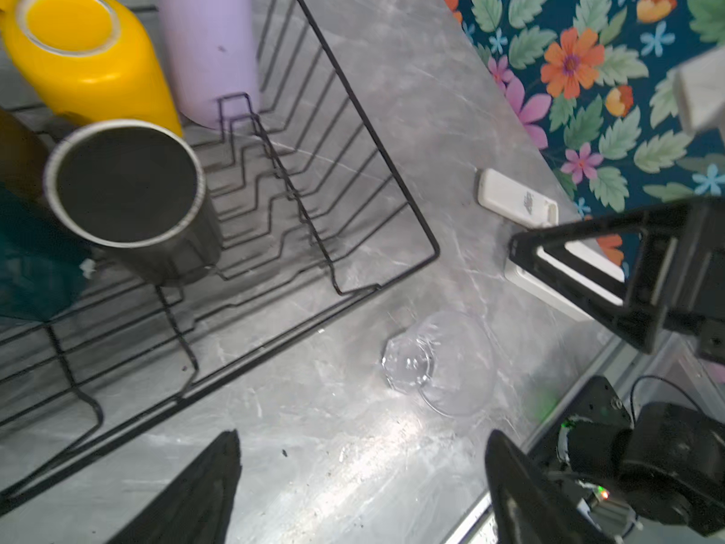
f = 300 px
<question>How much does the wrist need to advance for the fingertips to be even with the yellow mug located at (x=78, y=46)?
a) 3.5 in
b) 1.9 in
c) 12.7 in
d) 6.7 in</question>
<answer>d</answer>
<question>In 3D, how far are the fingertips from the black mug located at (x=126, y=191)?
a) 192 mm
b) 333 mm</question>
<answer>a</answer>
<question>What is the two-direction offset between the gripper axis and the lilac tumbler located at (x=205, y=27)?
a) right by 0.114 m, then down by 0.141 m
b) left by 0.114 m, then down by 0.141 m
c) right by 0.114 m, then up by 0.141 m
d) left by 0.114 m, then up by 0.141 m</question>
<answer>d</answer>
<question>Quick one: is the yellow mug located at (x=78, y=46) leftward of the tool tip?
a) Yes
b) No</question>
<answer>a</answer>
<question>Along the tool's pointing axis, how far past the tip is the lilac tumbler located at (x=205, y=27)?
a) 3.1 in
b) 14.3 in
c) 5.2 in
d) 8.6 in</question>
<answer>d</answer>
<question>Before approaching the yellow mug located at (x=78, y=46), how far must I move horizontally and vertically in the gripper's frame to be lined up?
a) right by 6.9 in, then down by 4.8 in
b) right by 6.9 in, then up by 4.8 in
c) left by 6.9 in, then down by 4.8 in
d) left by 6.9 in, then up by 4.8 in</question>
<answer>d</answer>
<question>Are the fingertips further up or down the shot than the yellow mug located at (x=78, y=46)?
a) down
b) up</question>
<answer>a</answer>
